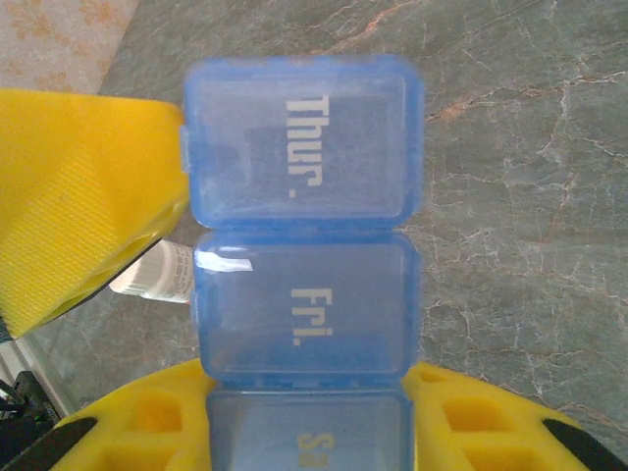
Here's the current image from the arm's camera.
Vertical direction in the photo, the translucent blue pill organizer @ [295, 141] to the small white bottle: down.
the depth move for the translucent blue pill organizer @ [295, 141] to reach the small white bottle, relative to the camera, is farther
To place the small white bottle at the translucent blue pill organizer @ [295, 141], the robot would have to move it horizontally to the right in the image.
